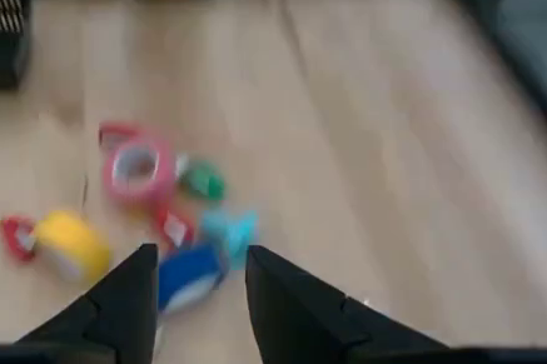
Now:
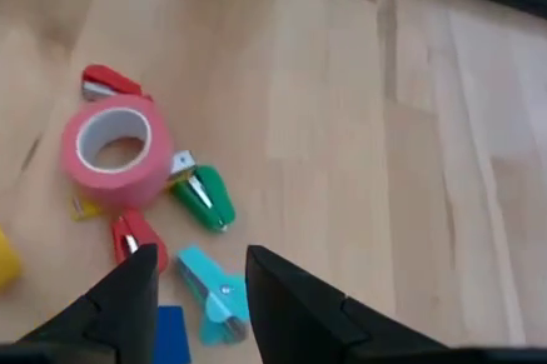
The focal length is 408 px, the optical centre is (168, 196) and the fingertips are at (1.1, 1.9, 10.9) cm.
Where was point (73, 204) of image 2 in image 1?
[123, 215]
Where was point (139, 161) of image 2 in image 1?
[155, 175]
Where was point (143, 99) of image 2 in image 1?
[144, 133]
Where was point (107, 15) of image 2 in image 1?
[97, 87]
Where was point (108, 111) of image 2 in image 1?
[126, 150]
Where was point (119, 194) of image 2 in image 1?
[150, 200]
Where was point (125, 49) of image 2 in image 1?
[118, 104]
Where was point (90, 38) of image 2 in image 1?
[92, 105]
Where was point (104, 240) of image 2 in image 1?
[150, 231]
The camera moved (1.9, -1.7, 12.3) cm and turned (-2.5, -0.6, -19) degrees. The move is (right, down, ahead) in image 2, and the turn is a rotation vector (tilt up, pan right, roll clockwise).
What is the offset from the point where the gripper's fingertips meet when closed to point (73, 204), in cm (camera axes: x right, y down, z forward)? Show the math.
Same point in image 1: (123, 215)
Lens distortion: small
With the camera's turn undone = (123, 215) rotated by (2.5, 0.6, 19) degrees = (126, 183)
Parallax in x = 126 - 73 = 53 px
Pixels from centre = 126 - 168 = -42 px
Depth = (focal length × move right - pixels from centre × move ahead) / parallax = (408 × 1.9 - (-42) × 12.3) / 53 = (775.2 - (-516.6)) / 53 = 1291.8 / 53 = 24.4 cm
Right of the camera = (x - centre x) × depth / focal length = (73 - 168) × 24.4 / 408 = -5.7 cm
Down from the camera = (y - centre y) × depth / focal length = (204 - 196) × 24.4 / 408 = 0.5 cm
Offset = (right, down, depth) - fingertips = (-5.7, 0.5, 24.4) - (1.1, 1.9, 10.9) = (-6.8, -1.4, 13.5) cm
Between the fingers? no
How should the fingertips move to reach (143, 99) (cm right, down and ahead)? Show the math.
Same point in image 1: (144, 133)
Lens distortion: small, but the shift is too small to rely on once the turn is undone
Depth by eye ≈ 23.1 cm
Right of the camera = (x - centre x) × depth / focal length = (143 - 168) × 23.1 / 408 = -1.4 cm
Down from the camera = (y - centre y) × depth / focal length = (99 - 196) × 23.1 / 408 = -5.5 cm
Offset = (right, down, depth) - fingertips = (-1.4, -5.5, 23.1) - (1.1, 1.9, 10.9) = (-2.5, -7.4, 12.2) cm
Between the fingers? no
